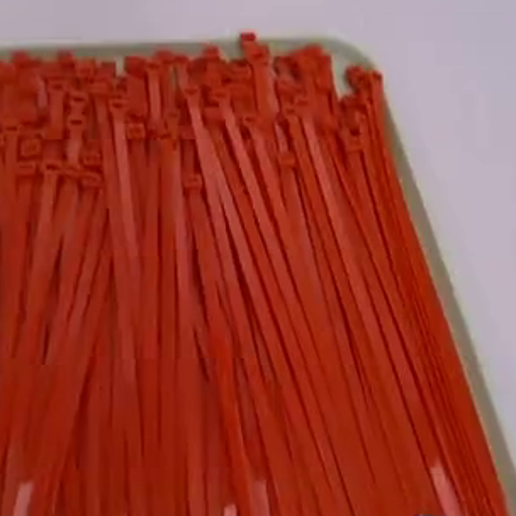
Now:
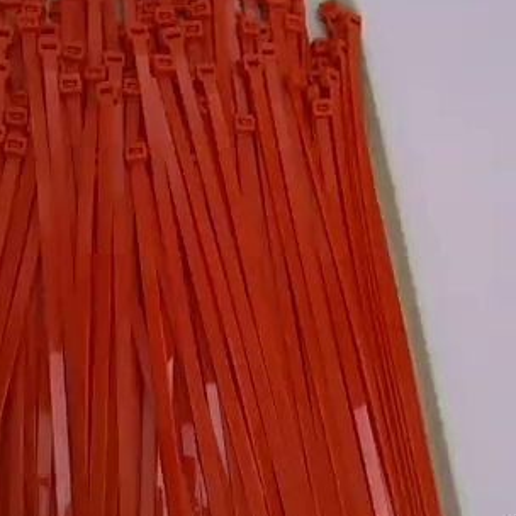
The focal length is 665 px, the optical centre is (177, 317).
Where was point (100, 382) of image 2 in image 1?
[167, 369]
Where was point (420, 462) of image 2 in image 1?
[476, 444]
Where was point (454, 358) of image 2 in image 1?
[500, 354]
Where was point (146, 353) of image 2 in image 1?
[208, 345]
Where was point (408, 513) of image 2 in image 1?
[469, 492]
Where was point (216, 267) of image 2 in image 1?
[267, 272]
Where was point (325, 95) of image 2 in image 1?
[355, 135]
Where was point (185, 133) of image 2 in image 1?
[235, 167]
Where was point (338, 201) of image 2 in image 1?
[375, 218]
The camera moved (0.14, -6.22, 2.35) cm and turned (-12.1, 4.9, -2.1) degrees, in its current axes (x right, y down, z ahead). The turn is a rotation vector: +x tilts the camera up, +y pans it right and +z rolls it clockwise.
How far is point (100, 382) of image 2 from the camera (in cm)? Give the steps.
Match in image 1: (167, 369)
Lens distortion: small
With the camera's turn undone = (167, 369) rotated by (12.1, -4.9, 2.1) degrees = (110, 226)
Shift in y = 226 - 382 = -156 px
Pixels from centre = 226 - 317 = -91 px
Depth = (focal length * move down - pixels from centre * move ahead) / shift = (665 * (-6.22) - (-91) * 2.35) / (-156) = (-4136.3 - (-213.85)) / (-156) = -3922.45 / (-156) = 25.1 cm
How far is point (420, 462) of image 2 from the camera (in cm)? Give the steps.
Match in image 1: (476, 444)
Lens distortion: small
With the camera's turn undone = (476, 444) rotated by (12.1, -4.9, 2.1) degrees = (403, 309)
Shift in y = 309 - 462 = -153 px
Pixels from centre = 309 - 317 = -8 px
Depth = (focal length * move down - pixels from centre * move ahead) / shift = (665 * (-6.22) - (-8) * 2.35) / (-153) = (-4136.3 - (-18.8)) / (-153) = -4117.5 / (-153) = 26.9 cm
